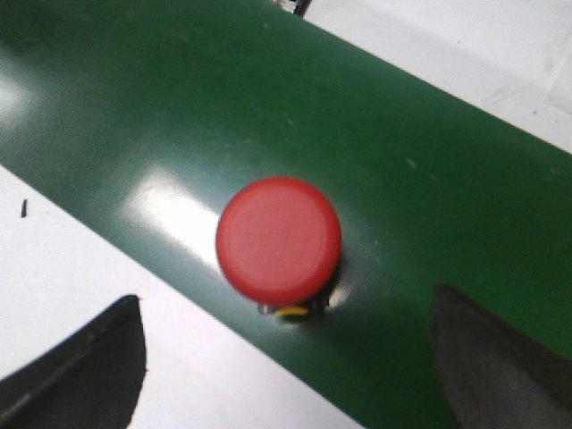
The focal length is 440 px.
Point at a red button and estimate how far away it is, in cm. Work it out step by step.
Pixel: (279, 234)
Edges: (278, 176), (278, 305)
Span in pixels = 305 − 176 = 129 px
Real span ≈ 4.1 cm
Distance from the camera = focal length × real span / span in pixels = 440 × 4.1 / 129 = 14.0 cm
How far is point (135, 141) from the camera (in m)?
0.227
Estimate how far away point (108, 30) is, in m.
0.246
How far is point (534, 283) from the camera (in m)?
0.189
